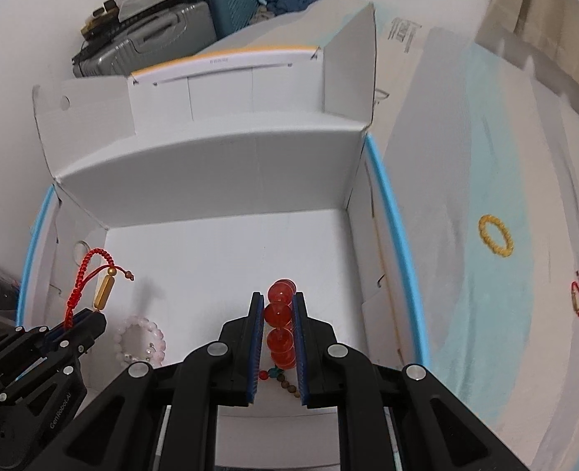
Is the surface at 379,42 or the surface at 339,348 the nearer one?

The surface at 339,348.

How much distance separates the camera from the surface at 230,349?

7.4 cm.

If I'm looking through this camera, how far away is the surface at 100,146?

27.9 cm.

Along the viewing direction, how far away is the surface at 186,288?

26.0 cm.

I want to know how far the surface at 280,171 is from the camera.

23.7 cm.

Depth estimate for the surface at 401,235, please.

15.4 cm.

